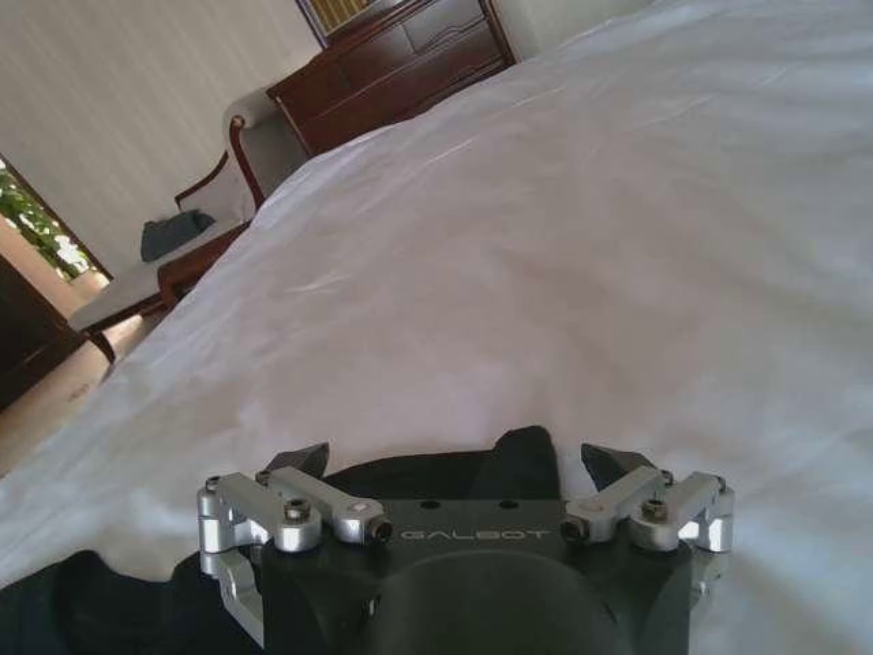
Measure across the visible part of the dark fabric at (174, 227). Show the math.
True size ≈ 43.8 cm
Opposite edges: (141, 246), (202, 213)
Size in pixels = √((202 − 141)² + (246 − 213)²) = 69 px
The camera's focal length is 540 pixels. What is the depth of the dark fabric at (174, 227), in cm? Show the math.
Distance from the camera = focal length × true size / size in pixels = 540 × 43.8 / 69 = 342.8 cm
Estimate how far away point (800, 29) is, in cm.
48.6
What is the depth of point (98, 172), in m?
3.498
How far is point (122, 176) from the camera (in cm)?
349.2
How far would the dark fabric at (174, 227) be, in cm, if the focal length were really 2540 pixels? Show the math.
Distance from the camera = focal length × true size / size in pixels = 2540 × 43.8 / 69 = 1612.3 cm
